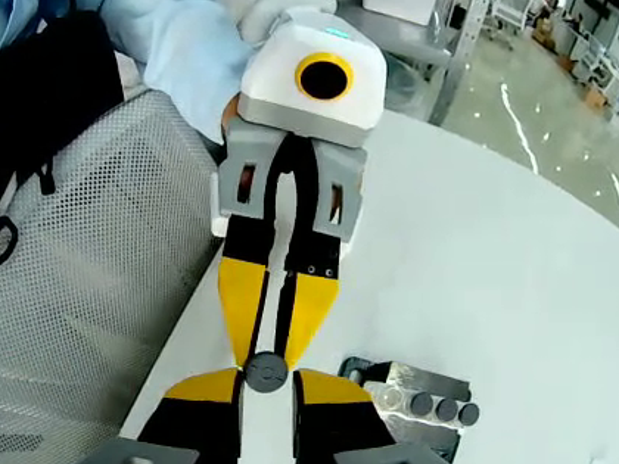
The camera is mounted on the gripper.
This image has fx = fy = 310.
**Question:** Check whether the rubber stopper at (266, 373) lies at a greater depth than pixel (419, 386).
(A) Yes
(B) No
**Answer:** B

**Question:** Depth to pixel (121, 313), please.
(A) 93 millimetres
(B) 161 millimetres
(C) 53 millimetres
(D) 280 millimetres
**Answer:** D

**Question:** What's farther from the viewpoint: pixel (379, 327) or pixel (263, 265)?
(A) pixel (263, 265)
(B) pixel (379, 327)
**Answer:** B

